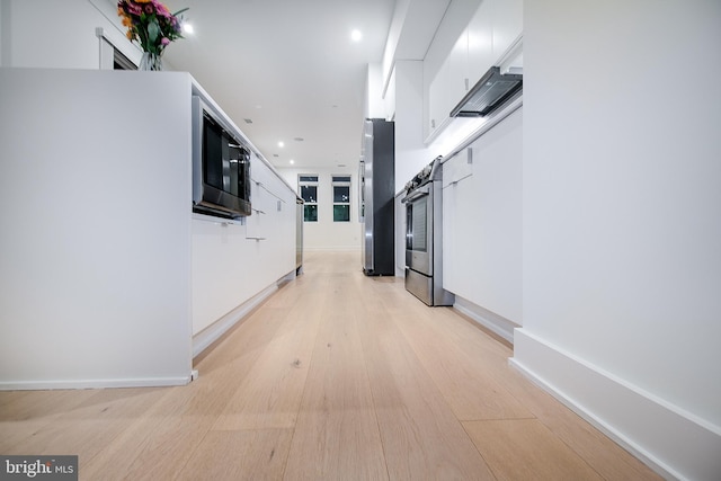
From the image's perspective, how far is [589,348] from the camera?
2.42 ft

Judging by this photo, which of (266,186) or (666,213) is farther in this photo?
(266,186)

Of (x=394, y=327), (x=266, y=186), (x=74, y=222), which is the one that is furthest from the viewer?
(x=266, y=186)

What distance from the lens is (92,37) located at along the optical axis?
2.52 meters

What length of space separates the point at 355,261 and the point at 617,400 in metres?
5.01

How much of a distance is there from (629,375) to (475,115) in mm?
2146

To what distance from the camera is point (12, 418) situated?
0.74m

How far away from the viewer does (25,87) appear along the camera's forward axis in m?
0.88

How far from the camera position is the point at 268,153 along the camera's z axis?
8328 mm

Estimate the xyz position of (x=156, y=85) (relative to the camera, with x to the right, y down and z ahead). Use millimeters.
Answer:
(-668, -508, 925)

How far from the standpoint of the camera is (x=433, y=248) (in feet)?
6.37

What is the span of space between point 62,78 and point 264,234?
45.0 inches

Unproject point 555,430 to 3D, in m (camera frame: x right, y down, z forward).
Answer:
(0.47, 0.46, 0.69)

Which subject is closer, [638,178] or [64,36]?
[638,178]

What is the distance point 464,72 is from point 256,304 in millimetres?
2387

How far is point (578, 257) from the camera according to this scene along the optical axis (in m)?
0.78

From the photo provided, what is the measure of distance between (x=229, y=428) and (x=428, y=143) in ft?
11.0

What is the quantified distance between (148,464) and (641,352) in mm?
1063

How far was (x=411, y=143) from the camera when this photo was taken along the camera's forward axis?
3477 millimetres

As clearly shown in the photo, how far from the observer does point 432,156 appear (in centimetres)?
349

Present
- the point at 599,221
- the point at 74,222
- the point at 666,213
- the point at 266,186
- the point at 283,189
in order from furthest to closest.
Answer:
the point at 283,189 → the point at 266,186 → the point at 74,222 → the point at 599,221 → the point at 666,213

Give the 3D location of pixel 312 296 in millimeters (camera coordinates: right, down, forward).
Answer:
(-390, 459, 2307)
